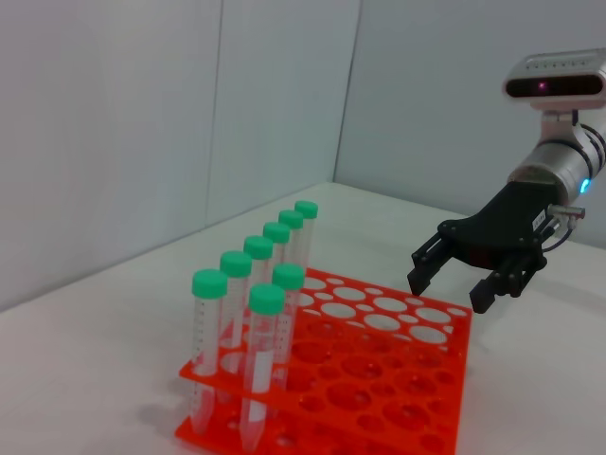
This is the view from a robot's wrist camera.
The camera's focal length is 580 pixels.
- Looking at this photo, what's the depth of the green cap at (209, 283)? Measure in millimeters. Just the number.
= 346
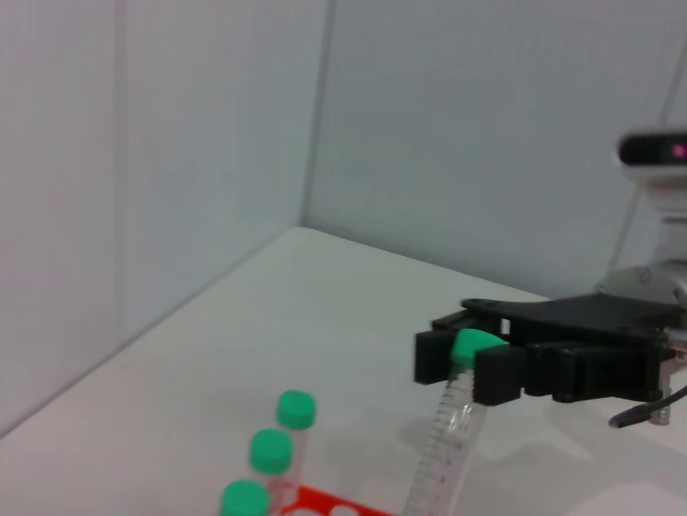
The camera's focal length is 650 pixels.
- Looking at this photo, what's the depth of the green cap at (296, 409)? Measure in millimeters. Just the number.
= 336
